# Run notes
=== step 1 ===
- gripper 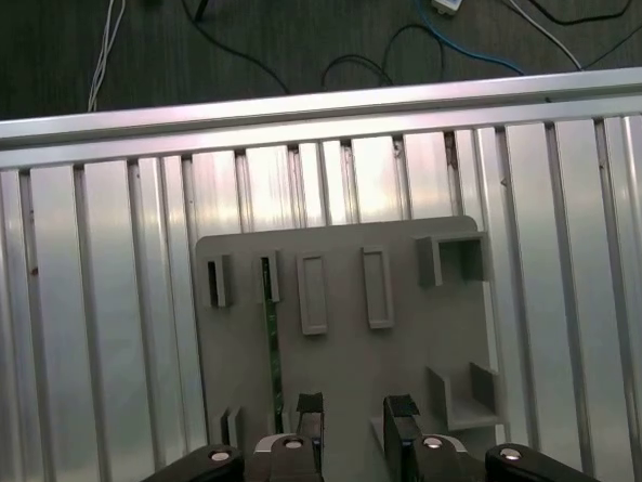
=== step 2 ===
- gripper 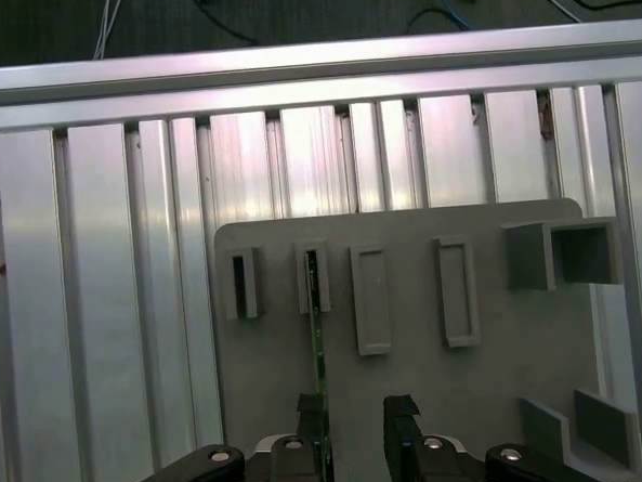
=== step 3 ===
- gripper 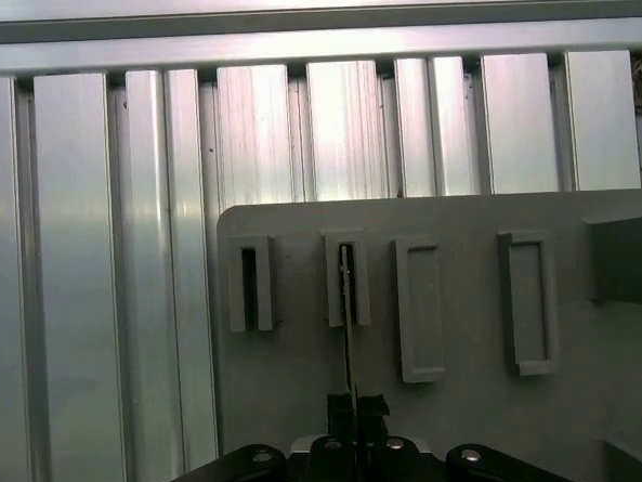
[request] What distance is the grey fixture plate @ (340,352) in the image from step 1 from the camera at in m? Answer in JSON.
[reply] {"value_m": 0.307}
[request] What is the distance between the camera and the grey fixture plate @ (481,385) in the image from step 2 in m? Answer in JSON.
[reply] {"value_m": 0.232}
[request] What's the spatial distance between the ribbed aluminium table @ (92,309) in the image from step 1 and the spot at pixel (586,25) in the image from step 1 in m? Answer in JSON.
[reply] {"value_m": 1.463}
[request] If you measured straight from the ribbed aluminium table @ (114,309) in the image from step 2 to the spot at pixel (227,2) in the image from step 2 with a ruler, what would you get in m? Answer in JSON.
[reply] {"value_m": 1.089}
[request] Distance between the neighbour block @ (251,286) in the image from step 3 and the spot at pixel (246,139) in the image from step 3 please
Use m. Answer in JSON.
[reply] {"value_m": 0.068}
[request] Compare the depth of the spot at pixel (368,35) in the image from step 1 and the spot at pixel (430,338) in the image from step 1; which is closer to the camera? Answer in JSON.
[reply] {"value": "spot at pixel (430,338) in the image from step 1"}
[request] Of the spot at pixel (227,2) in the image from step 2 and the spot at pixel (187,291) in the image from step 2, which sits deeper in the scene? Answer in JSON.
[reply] {"value": "spot at pixel (227,2) in the image from step 2"}
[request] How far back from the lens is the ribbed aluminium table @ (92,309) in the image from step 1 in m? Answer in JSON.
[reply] {"value_m": 0.316}
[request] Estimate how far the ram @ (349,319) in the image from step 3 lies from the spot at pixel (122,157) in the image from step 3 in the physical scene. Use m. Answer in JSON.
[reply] {"value_m": 0.124}
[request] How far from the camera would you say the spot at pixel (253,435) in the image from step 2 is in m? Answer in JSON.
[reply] {"value_m": 0.229}
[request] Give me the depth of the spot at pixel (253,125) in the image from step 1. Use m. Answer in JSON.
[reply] {"value_m": 0.330}
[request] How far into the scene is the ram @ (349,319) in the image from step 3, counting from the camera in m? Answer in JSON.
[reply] {"value_m": 0.162}
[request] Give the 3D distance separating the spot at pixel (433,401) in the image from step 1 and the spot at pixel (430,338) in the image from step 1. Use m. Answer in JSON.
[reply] {"value_m": 0.044}
